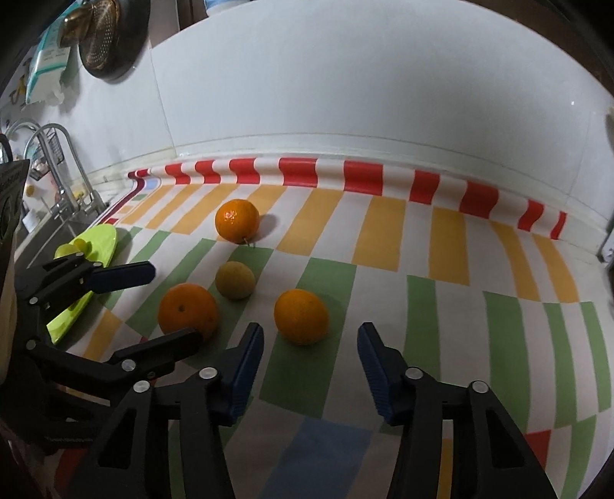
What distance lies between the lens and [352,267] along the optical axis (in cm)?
18.2

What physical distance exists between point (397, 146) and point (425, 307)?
174mm

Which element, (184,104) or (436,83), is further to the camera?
(184,104)

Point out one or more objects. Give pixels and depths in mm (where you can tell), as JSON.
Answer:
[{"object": "large orange", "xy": [188, 309], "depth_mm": 127}, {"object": "smaller orange", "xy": [301, 317], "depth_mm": 127}, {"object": "faucet", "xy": [53, 167]}, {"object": "dull yellow-green fruit", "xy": [235, 280], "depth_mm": 158}, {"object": "lime green plate", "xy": [106, 242]}]

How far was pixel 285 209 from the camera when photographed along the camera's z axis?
0.24 m

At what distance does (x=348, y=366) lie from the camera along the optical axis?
0.423 ft

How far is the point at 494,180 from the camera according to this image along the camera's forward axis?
0.639 feet

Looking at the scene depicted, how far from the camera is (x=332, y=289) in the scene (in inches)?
6.65

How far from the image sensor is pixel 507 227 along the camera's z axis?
0.20 metres

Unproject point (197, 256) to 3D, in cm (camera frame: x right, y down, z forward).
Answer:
(-10.6, -0.7, 20.5)

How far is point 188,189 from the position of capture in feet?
1.02

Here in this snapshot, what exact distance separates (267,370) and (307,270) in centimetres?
8.2

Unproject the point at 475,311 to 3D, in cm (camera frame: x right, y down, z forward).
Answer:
(12.2, 3.5, 14.2)

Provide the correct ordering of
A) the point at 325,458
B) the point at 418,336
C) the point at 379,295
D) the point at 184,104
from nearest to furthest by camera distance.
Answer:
the point at 325,458 → the point at 418,336 → the point at 379,295 → the point at 184,104

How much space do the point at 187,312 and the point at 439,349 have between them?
0.520ft

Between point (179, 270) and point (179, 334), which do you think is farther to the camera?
point (179, 270)

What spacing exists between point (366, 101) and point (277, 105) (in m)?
0.10

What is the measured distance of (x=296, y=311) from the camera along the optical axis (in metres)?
0.13
